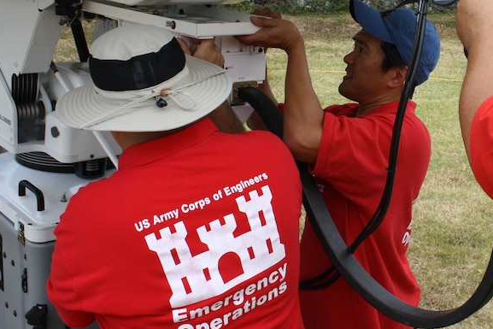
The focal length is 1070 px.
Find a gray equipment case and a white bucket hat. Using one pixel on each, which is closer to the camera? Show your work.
Gray equipment case: at (12, 259), depth ≈ 218.0 cm
White bucket hat: at (143, 85), depth ≈ 181.3 cm
Depths: 181.3 < 218.0
Closer to the camera: white bucket hat
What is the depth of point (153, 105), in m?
1.805
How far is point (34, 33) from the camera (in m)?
2.100
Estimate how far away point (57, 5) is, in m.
2.086
